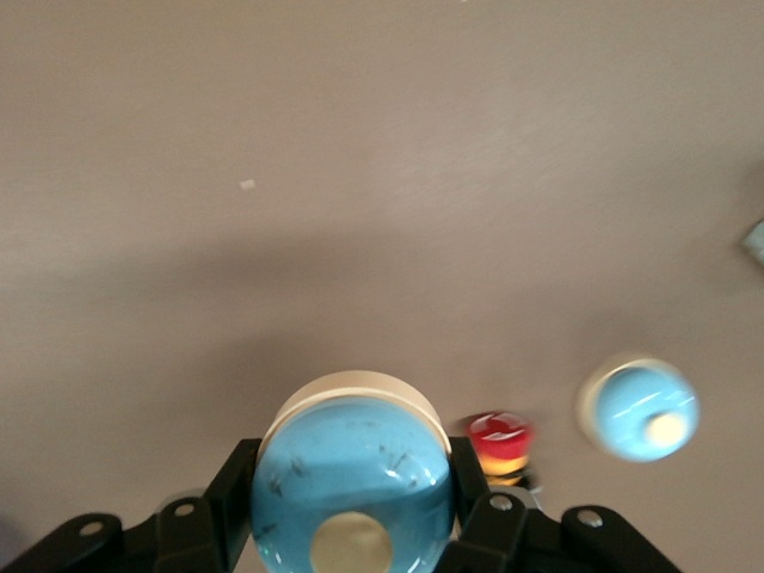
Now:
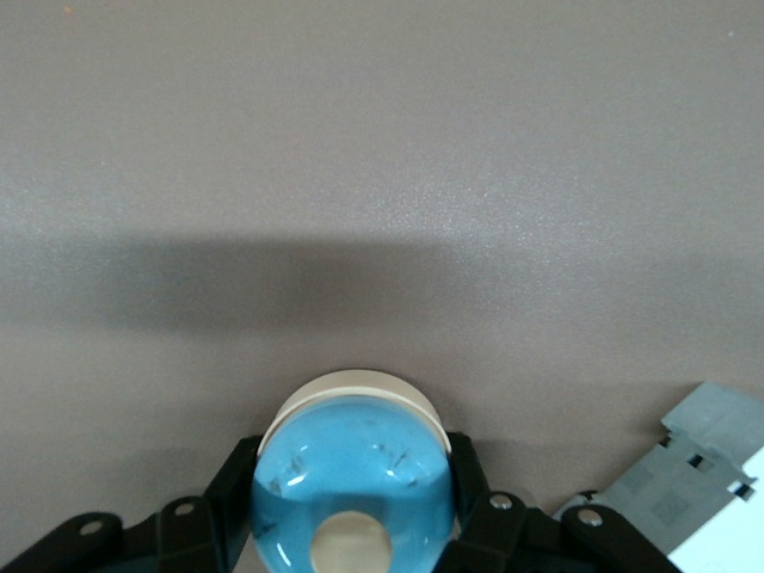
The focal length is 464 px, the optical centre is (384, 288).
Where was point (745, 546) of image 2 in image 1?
out of view
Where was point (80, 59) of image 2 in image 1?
[473, 39]
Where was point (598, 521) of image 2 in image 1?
on the gripper
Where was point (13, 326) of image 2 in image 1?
[459, 193]
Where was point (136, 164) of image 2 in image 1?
[511, 91]
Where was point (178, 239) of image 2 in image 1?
[538, 127]
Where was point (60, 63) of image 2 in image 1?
[463, 44]
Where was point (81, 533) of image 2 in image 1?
on the gripper
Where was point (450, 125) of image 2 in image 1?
[672, 35]
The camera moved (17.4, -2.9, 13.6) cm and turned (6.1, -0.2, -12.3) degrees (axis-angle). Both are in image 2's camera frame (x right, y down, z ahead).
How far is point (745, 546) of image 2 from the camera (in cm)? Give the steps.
Match in image 1: out of view, so can't triangulate
Depth ≈ 11.8 cm
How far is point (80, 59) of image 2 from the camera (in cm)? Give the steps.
Match in image 1: (473, 39)
Lens distortion: small
Without the rotation = (473, 39) rotated by (-6.1, 0.2, 12.3) degrees = (514, 122)
Disparity in x = 514 − 80 = 434 px
Pixels from centre = 514 − 384 = 130 px
Depth = (focal length × move right − pixels from centre × move ahead) ÷ disparity = (464 × 17.4 − 130 × 13.6) ÷ 434 = (8073.6 − 1768) ÷ 434 = 6305.6 ÷ 434 = 14.5 cm
